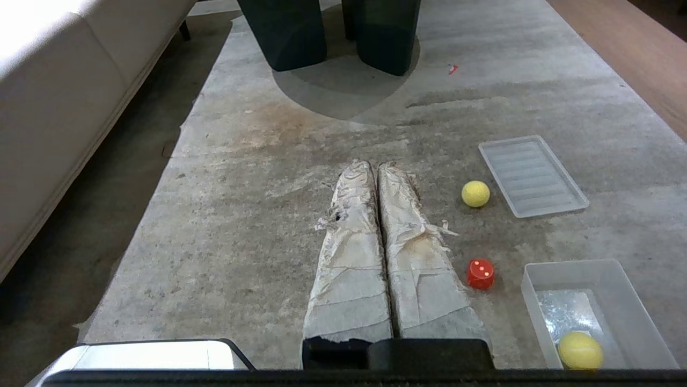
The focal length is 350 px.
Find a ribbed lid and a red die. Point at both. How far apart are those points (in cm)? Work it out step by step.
Ribbed lid: at (531, 174), depth ≈ 91.0 cm
Red die: at (481, 274), depth ≈ 69.6 cm
Gap in the image plane ≈ 30.7 cm
Depth gap = 91.0 − 69.6 = 21.4 cm
Total distance = √(gap in the image plane² + depth gap²) = √(30.7² + 21.4²) = 37.4 cm
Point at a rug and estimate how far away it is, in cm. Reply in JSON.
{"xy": [279, 177], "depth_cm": 101.8}
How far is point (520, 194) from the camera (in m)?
0.874
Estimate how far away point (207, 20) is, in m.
1.859
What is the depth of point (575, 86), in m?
1.129
